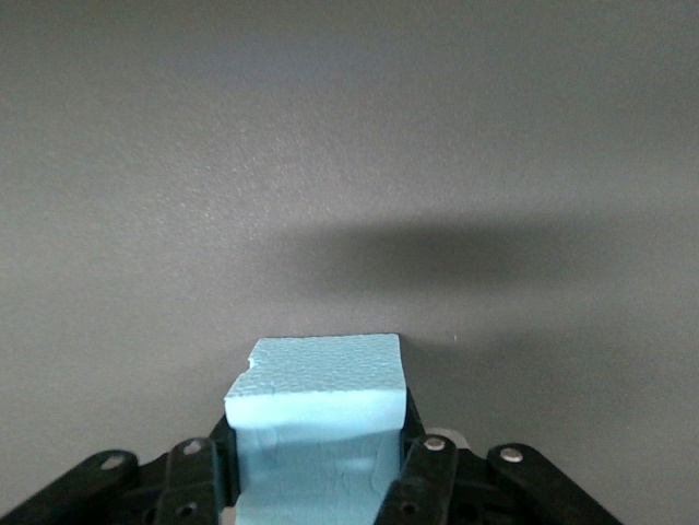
what's the real distance pixel (568,213) to pixel (119,44)
Use centimeters. Just the number.
18.8
camera to pixel (568,213) distance pls
Use centimeters. Just the number.
16.7
Give me the depth of pixel (498,435). Use centimeters. Just the number.
17.9
Estimate the camera's range to pixel (263,340). Use centimeters. Just the number.
17.4
How far is pixel (186,382) from me, looking through this camera, in centimeters? Just the number.
17.9
What distance separates pixel (452,375) from pixel (233,117), in centimeters? Just the number.
13.7
